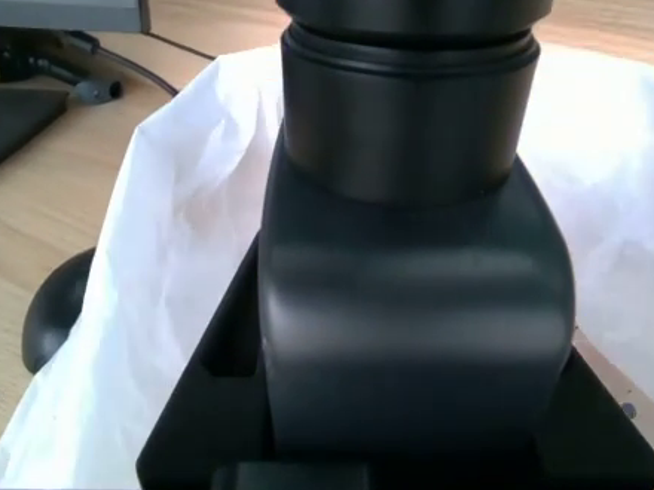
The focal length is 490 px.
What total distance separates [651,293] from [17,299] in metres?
0.324

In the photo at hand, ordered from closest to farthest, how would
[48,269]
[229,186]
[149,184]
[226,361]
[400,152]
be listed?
[400,152] → [226,361] → [149,184] → [229,186] → [48,269]

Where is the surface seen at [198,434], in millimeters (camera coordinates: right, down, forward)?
(-19, 27, 71)

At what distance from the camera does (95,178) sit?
1.268ft

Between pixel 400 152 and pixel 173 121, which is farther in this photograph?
pixel 173 121

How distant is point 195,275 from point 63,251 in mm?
176

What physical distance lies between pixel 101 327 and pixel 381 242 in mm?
114

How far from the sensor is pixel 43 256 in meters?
0.312

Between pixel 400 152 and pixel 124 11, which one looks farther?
pixel 124 11

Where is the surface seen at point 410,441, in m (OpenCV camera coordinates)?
(0.012, 0.027, 0.067)

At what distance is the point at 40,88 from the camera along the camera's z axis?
50.8 centimetres

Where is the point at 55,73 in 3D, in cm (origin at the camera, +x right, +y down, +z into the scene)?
(-28.4, -18.0, 51.7)

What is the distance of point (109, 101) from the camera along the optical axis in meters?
0.500

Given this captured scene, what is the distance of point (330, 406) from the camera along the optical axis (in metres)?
0.063

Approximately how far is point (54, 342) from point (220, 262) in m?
0.097

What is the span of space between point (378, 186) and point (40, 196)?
0.373m

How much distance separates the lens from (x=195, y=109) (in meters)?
0.198

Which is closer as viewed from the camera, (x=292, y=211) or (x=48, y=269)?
(x=292, y=211)

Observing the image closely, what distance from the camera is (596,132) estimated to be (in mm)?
199

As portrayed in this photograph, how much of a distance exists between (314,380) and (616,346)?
204mm

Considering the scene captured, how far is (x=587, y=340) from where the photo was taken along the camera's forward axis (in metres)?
0.225

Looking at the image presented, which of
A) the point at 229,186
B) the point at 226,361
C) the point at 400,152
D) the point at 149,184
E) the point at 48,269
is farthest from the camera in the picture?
the point at 48,269

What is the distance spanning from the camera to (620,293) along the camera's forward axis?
0.693 ft
